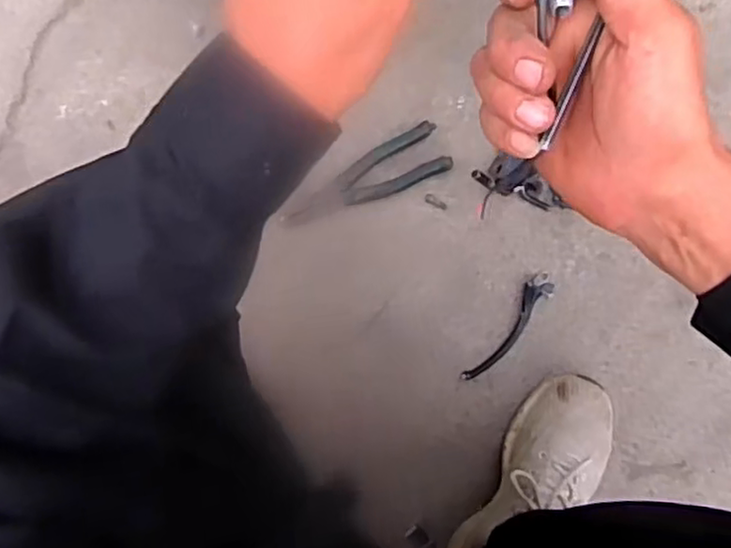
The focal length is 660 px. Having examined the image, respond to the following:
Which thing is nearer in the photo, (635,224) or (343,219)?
(635,224)

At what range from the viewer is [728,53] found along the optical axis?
26.68 inches

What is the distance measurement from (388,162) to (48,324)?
480 millimetres

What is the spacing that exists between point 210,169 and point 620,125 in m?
0.172

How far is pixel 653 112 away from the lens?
26.4 centimetres

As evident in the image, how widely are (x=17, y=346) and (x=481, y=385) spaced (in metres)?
0.537

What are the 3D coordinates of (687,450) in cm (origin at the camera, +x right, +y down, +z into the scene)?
(34.4, 19.0, 70.6)

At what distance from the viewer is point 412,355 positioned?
0.745 metres

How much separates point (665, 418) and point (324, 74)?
0.599 metres

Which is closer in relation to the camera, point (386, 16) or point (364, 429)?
point (386, 16)

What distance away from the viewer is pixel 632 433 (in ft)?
2.328

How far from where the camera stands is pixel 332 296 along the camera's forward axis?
754 millimetres

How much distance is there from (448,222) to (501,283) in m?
0.087

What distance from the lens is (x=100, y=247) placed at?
0.297 meters

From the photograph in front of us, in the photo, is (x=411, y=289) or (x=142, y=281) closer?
(x=142, y=281)

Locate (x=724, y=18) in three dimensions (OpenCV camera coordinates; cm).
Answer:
(36.0, -25.5, 67.3)

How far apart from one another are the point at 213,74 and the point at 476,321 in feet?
1.628

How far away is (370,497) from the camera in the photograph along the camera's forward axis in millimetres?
743

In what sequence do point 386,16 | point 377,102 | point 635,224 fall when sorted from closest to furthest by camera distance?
point 386,16, point 635,224, point 377,102

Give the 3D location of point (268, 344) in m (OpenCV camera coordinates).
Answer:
(-0.110, 0.081, 0.755)

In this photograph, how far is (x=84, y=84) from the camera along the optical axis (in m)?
0.750

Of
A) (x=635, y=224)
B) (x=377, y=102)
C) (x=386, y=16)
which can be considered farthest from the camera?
(x=377, y=102)

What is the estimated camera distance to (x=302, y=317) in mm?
756
